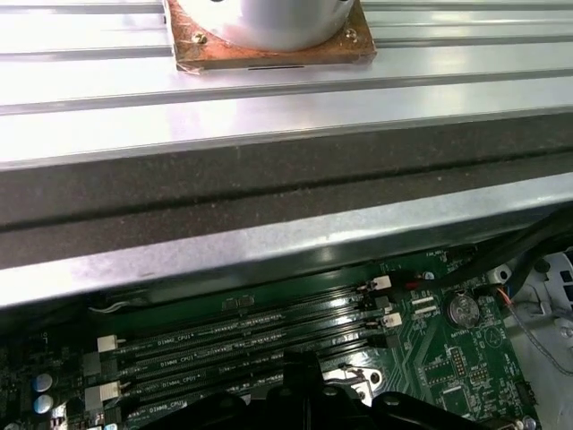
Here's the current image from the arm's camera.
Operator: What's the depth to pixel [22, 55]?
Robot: The depth is 235 millimeters.
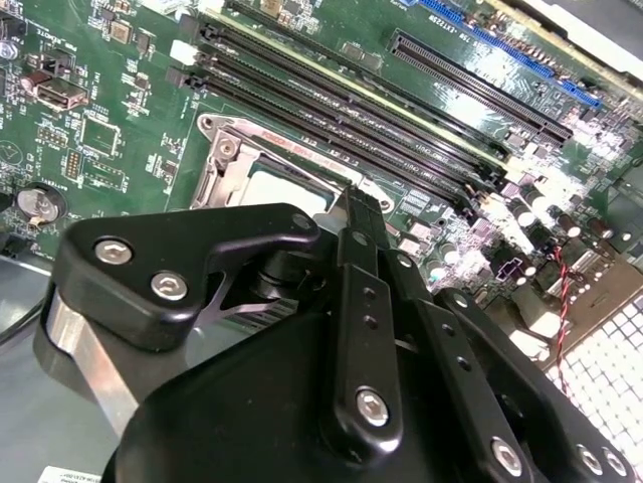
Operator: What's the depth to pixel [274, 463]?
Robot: The depth is 56 millimeters.
